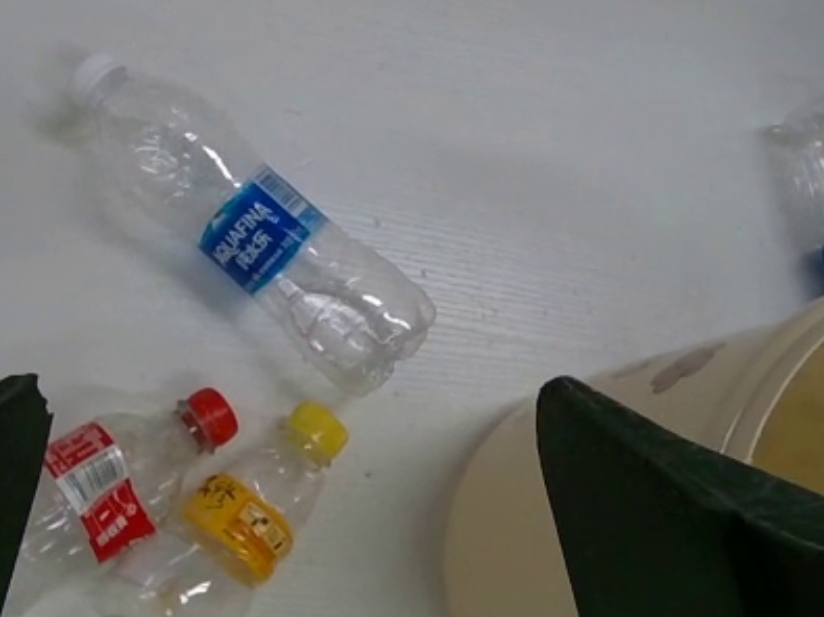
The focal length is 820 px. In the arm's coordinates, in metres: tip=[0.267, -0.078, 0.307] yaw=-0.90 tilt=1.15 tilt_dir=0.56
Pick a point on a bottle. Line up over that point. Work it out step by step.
Bottle: at (178, 595)
Going straight down, the gripper lands at: (178, 469)
Gap right in the picture ≈ 0.001 m
Gap up in the picture ≈ -0.060 m
Picture right, in the arm's axes = (cos(yaw), sin(yaw)) = (cos(-0.90), sin(-0.90)) = (0.622, -0.783)
Picture up, in the arm's axes = (-sin(yaw), cos(yaw)) = (0.783, 0.622)
Move = gap right · picture right + gap up · picture up = 0.001 · (0.622, -0.783) + (-0.060) · (0.783, 0.622) = (-0.046, -0.038) m
New position = tip + move = (0.267, -0.078) + (-0.046, -0.038) = (0.221, -0.116) m
Distance to move = √((-0.046)² + (-0.038)²) = 0.060 m
Lined up already (within 0.02 m)? 0.060 ≥ 0.02, so no
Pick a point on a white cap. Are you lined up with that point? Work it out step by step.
White cap: at (90, 78)
Going straight down, the gripper lands at: (178, 469)
Gap right in the picture ≈ -0.054 m
Gap up in the picture ≈ 0.196 m
Picture right, in the arm's axes = (cos(yaw), sin(yaw)) = (cos(-0.90), sin(-0.90)) = (0.622, -0.783)
Picture up, in the arm's axes = (-sin(yaw), cos(yaw)) = (0.783, 0.622)
Move = gap right · picture right + gap up · picture up = -0.054 · (0.622, -0.783) + 0.196 · (0.783, 0.622) = (0.120, 0.164) m
New position = tip + move = (0.267, -0.078) + (0.120, 0.164) = (0.387, 0.086) m
Distance to move = √(0.120² + 0.164²) = 0.203 m
Lined up (within 0.02 m)? 0.203 ≥ 0.02, so no
